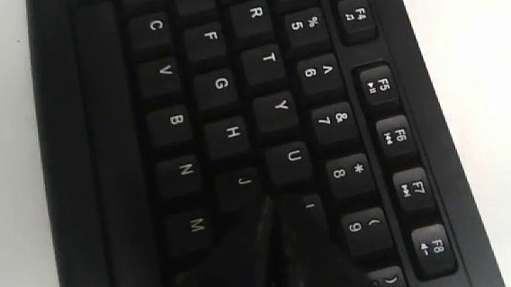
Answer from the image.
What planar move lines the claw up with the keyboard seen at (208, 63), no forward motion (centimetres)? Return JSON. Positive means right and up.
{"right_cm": -2.3, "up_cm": 3.8}
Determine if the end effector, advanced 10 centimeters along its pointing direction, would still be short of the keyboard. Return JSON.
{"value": false}
